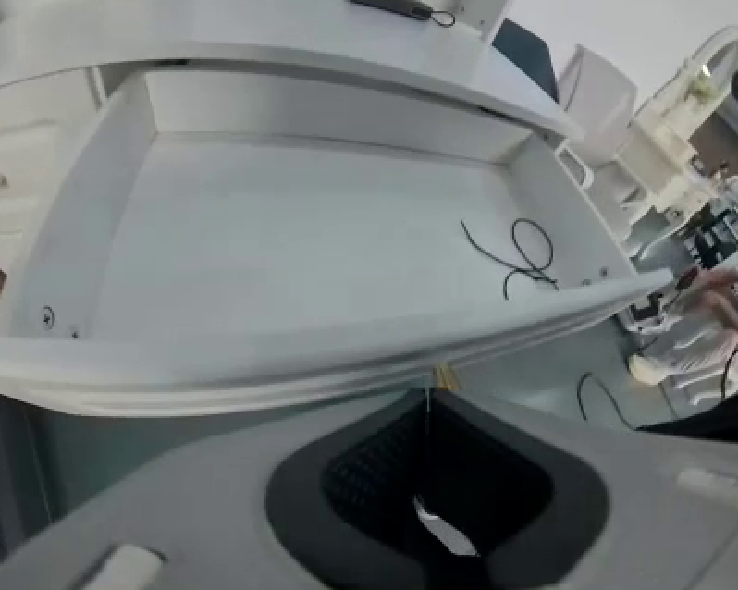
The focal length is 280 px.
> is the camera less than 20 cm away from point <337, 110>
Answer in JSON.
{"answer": false}
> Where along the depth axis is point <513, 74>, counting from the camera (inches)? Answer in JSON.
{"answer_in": 13.2}
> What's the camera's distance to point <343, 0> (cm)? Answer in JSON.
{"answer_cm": 33.2}
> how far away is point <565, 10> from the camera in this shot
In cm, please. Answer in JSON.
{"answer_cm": 46.3}
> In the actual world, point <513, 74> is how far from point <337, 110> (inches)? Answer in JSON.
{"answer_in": 12.5}
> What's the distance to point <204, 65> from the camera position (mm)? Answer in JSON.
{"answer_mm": 211}
